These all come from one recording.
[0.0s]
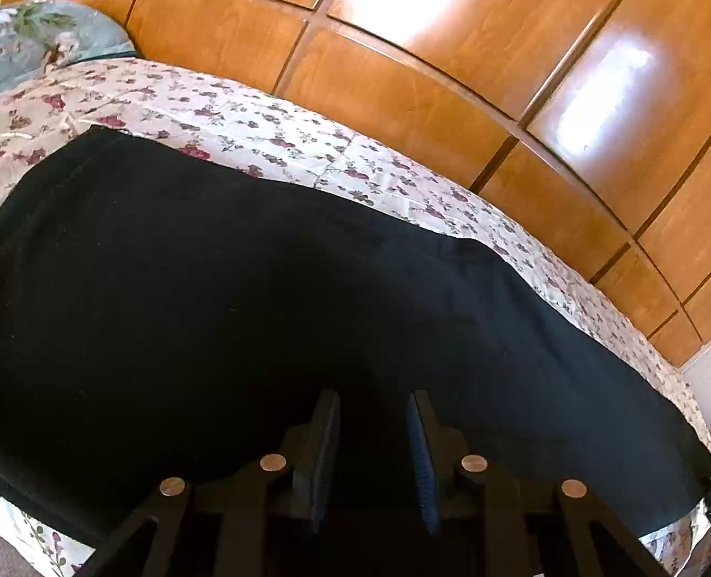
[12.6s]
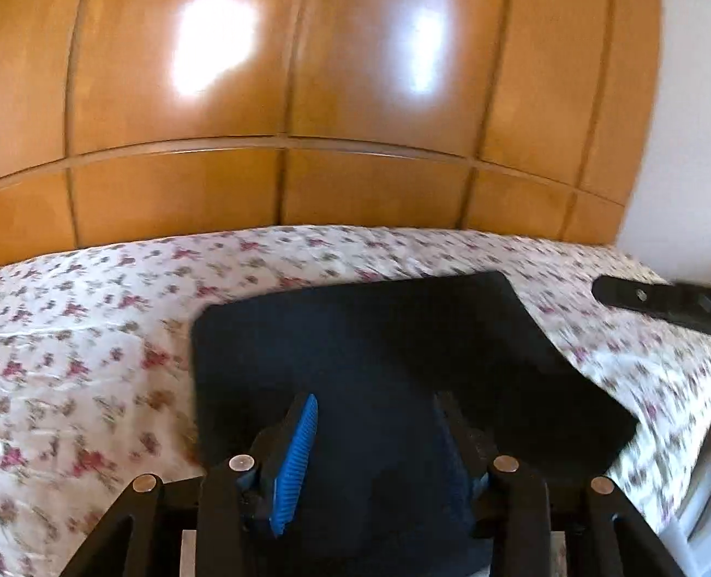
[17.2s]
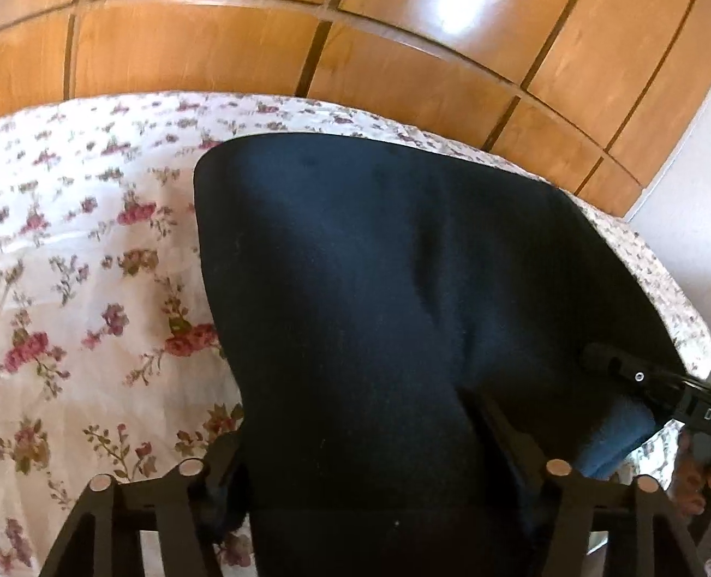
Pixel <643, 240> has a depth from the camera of 30.4 in.
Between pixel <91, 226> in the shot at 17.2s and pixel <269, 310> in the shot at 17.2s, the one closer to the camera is pixel <269, 310> in the shot at 17.2s.
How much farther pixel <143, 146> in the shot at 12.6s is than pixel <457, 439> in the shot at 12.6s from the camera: 14.0 in.
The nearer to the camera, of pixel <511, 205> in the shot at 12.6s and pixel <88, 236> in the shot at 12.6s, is pixel <88, 236> in the shot at 12.6s.
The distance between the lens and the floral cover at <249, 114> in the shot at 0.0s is 14.2 in.
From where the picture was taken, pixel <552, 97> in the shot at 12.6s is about 23.6 in away.
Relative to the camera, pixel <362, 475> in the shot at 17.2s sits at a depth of 2.8 in.
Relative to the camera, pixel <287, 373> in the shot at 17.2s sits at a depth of 3.6 in.
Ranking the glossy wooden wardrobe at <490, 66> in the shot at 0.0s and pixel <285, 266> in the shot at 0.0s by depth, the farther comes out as the glossy wooden wardrobe at <490, 66> in the shot at 0.0s.
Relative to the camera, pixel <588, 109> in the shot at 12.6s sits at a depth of 25.2 in.
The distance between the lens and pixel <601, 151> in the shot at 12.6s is 28.7 in.
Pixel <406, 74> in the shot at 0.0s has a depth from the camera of 18.3 in.
